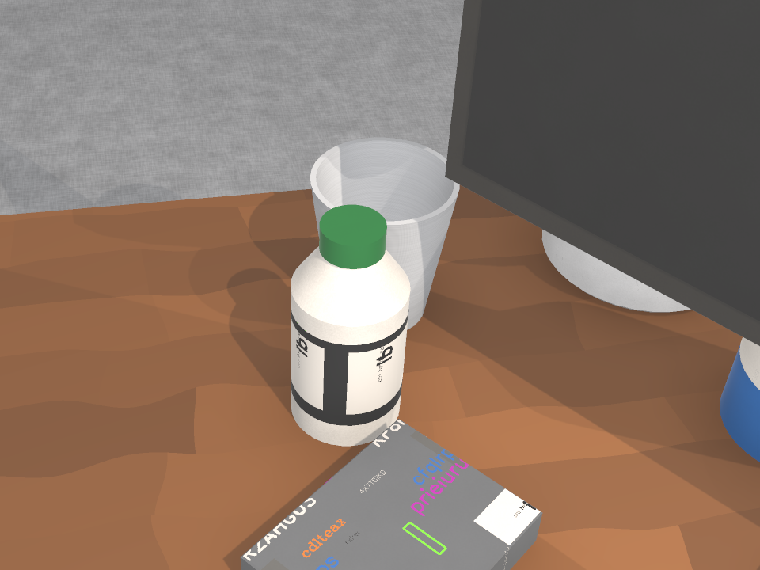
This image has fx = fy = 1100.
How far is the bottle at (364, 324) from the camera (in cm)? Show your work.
Physical size ≈ 5.4 cm
Opposite edges: (290, 324), (407, 324)
Size in pixels = 407 - 290 = 117 px
Distance = focal length × physical size / size in pixels = 1100 × 5.4 / 117 = 50.8 cm
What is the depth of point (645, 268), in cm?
43.7
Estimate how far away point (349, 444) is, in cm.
54.0
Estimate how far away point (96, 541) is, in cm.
49.2
